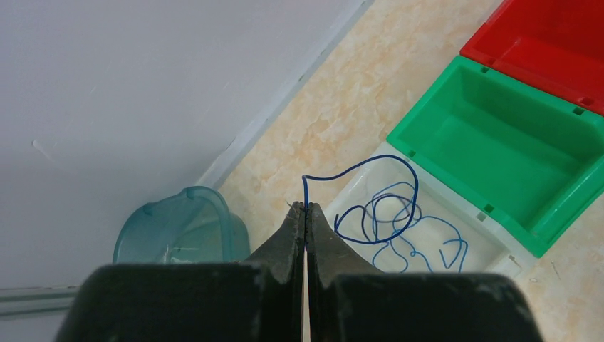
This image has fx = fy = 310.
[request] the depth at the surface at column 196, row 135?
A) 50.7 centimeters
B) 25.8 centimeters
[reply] A) 50.7 centimeters
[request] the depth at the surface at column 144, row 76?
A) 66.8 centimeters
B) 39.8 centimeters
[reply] B) 39.8 centimeters
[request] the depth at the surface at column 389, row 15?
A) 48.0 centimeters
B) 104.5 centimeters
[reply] A) 48.0 centimeters
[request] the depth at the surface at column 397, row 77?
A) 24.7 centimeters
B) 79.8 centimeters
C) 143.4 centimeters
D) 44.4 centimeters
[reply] D) 44.4 centimeters
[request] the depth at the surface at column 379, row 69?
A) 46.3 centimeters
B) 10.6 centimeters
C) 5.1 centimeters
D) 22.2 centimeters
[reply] A) 46.3 centimeters
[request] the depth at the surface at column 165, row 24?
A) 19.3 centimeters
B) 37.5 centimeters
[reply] B) 37.5 centimeters
